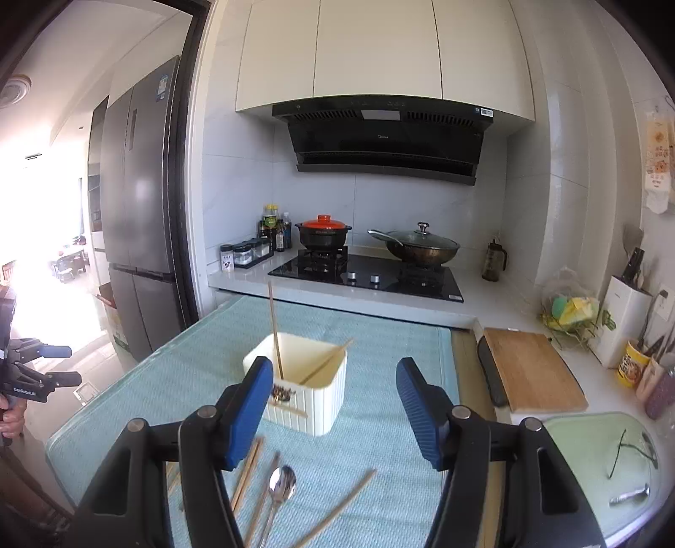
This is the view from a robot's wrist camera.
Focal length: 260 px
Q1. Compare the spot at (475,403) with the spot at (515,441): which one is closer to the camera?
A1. The spot at (515,441)

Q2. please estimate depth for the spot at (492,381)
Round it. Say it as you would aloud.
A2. Forty-seven centimetres

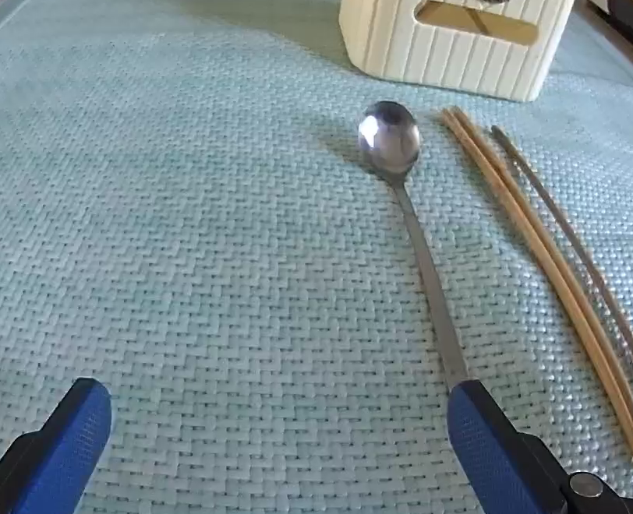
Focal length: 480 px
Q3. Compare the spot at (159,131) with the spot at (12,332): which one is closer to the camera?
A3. The spot at (12,332)

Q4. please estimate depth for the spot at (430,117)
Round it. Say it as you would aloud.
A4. Thirty centimetres

